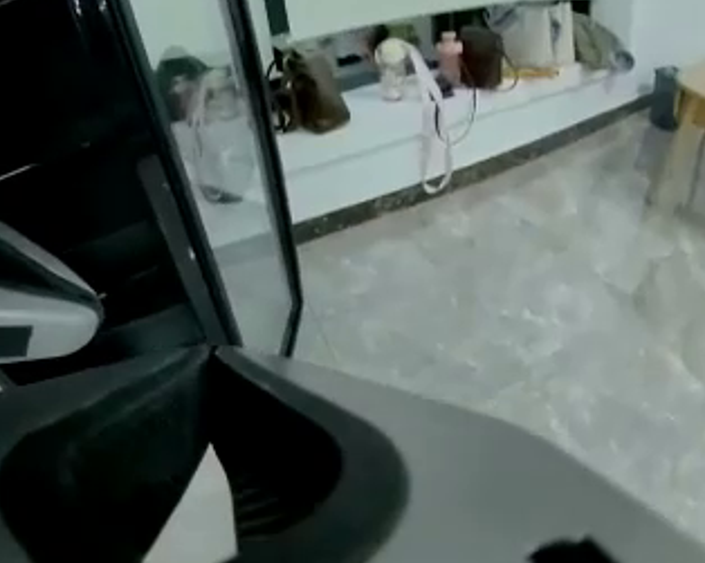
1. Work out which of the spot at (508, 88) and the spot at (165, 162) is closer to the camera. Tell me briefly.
The spot at (165, 162), I think.
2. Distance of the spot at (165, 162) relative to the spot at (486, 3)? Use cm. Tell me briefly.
About 148 cm apart.
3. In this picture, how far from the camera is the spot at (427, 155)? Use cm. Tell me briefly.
Roughly 120 cm from the viewpoint.
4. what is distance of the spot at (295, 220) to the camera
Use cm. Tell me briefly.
It's about 114 cm away.
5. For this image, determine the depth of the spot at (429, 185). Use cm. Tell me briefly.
I'd say 129 cm.
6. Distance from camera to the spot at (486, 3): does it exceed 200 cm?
no
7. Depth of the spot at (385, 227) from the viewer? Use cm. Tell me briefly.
The depth is 127 cm.
